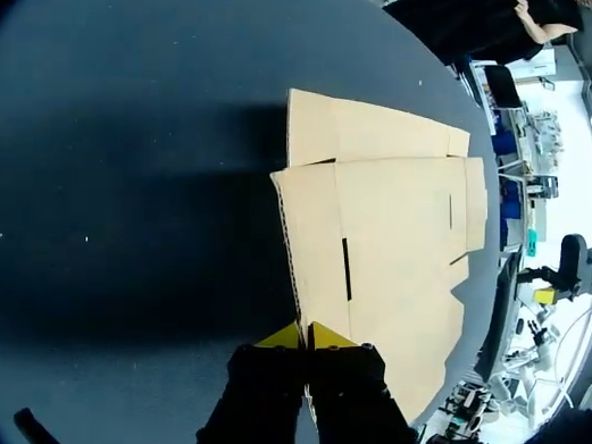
Report the point-to-point distance between pixel x=122, y=317 and pixel x=402, y=315. Use millimeters.
approx. 212 mm
Checking: how far is pixel x=282, y=126 from pixel x=178, y=227 in millimeters?
approx. 81 mm
Can you tell how far pixel x=253, y=186 is from the camera in millimeters?
approx. 126 mm
